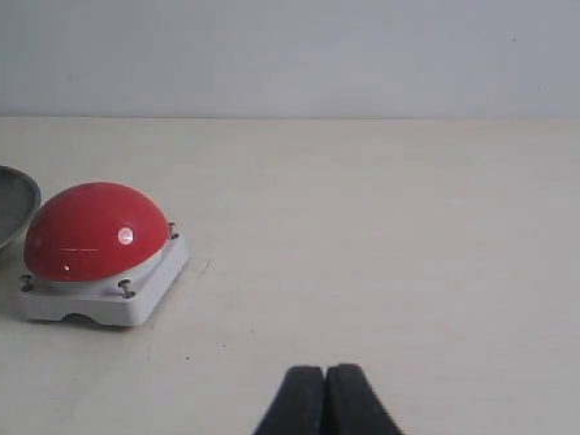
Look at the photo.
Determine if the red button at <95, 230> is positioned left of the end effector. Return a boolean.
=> True
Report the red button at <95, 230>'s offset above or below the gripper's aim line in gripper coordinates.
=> 6.3 cm down
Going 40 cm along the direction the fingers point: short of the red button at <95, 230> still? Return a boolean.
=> False
